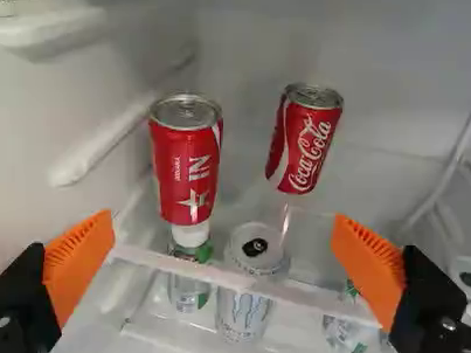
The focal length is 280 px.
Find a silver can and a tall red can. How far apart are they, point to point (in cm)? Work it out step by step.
Silver can: pixel (254, 253), depth ≈ 25.7 cm
Tall red can: pixel (309, 112), depth ≈ 24.2 cm
Offset in the image plane ≈ 13.5 cm
Depth offset = 25.7 − 24.2 = 1.5 cm
Total distance = √(offset in the image plane² + depth offset²) = √(13.5² + 1.5²) = 13.6 cm
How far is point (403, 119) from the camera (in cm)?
37.5
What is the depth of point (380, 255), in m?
0.139
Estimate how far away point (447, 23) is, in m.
0.308
